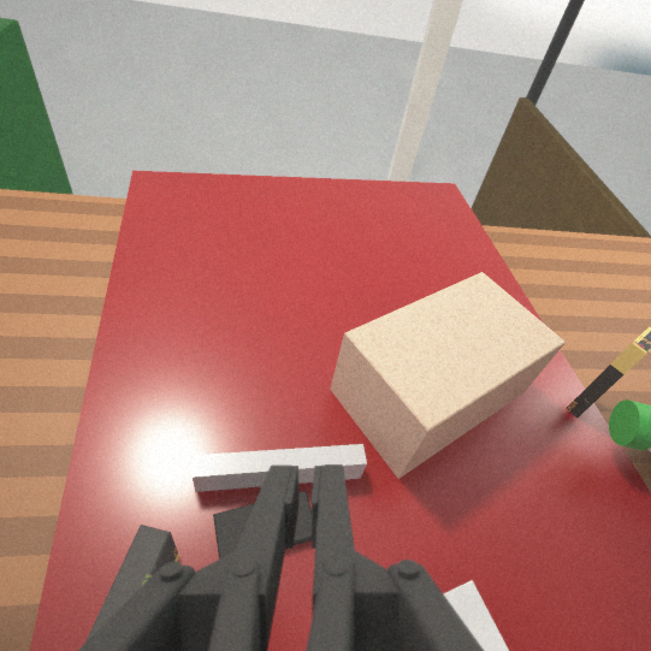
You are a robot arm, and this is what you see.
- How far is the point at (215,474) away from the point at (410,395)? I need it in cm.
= 11.4
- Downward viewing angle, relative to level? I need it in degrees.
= 48
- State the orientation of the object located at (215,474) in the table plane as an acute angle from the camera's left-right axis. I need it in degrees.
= 7
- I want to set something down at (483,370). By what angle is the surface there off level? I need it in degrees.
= 0
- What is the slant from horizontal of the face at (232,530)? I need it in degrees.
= 0
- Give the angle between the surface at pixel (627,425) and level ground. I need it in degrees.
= 90
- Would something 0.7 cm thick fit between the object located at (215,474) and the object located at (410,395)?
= Yes
